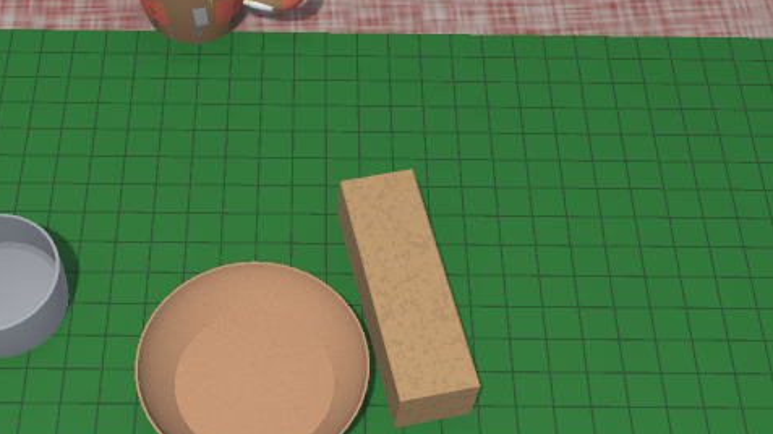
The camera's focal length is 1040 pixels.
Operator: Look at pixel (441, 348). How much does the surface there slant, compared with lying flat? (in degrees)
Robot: 0
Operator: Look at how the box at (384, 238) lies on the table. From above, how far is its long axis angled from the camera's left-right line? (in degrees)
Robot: 76
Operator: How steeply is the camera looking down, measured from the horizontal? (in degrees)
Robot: 56
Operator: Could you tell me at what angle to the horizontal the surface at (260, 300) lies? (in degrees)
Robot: 47
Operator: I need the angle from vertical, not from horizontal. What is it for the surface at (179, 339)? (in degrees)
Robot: 43
